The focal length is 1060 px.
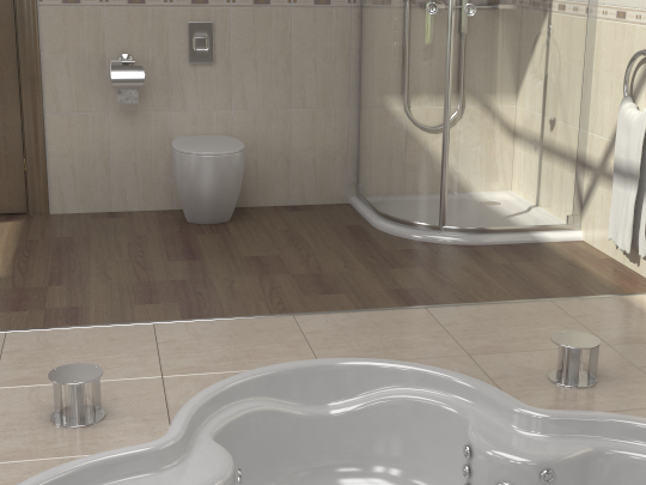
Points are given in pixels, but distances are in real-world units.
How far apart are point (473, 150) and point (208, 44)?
1431mm

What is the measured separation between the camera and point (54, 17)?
5.04 metres

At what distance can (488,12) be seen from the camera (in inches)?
180

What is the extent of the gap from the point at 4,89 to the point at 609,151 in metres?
2.83

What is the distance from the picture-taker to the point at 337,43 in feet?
17.5

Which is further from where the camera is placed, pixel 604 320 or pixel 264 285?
pixel 264 285

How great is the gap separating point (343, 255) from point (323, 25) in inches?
52.6

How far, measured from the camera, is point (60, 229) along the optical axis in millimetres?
4998

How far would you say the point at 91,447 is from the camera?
2.82 metres

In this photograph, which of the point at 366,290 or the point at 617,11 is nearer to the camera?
the point at 366,290

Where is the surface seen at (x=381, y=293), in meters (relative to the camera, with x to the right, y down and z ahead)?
(0.22, 0.20, 4.10)

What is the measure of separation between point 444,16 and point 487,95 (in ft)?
1.29

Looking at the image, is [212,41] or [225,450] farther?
[212,41]

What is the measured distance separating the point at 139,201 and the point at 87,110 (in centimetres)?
52

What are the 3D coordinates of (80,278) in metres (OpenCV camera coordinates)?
(-0.97, 0.14, 4.26)

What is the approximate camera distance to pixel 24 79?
16.7ft

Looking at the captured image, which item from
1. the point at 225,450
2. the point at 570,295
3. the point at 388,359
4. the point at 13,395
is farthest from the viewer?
the point at 570,295

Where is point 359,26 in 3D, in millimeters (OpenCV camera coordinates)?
(185, -1086, 5349)

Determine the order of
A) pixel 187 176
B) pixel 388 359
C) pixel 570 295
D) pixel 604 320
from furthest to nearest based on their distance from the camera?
1. pixel 187 176
2. pixel 570 295
3. pixel 604 320
4. pixel 388 359

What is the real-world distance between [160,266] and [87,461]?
1.80 metres

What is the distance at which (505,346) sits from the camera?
140 inches

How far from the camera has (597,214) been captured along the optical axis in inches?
187

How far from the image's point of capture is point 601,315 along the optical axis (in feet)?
12.7
